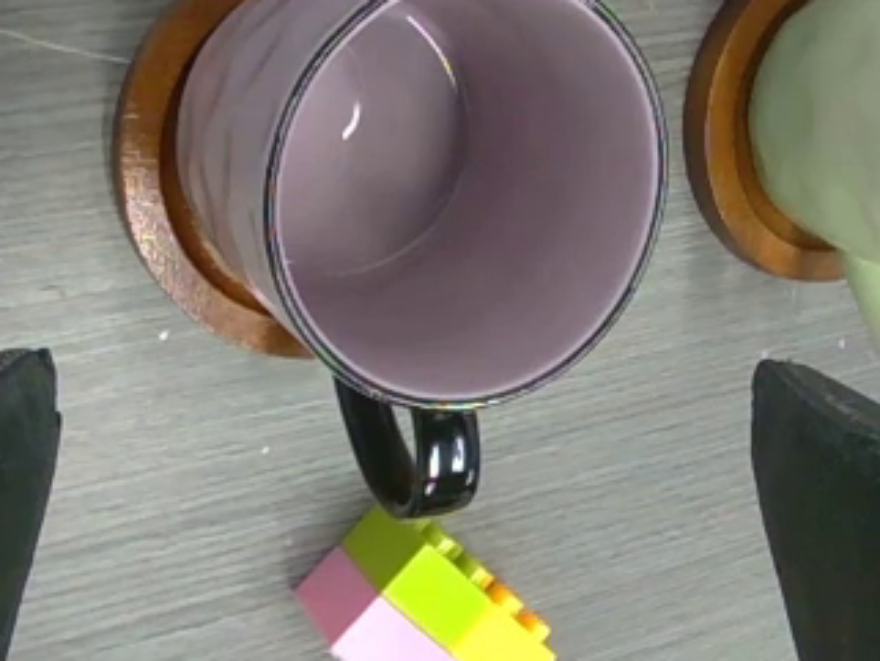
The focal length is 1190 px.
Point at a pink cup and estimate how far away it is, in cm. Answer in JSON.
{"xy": [415, 108], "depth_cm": 31.3}
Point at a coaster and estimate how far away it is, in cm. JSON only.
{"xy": [165, 58], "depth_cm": 28.8}
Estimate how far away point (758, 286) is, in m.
0.392
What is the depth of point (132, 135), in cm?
28.9
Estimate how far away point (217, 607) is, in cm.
33.6
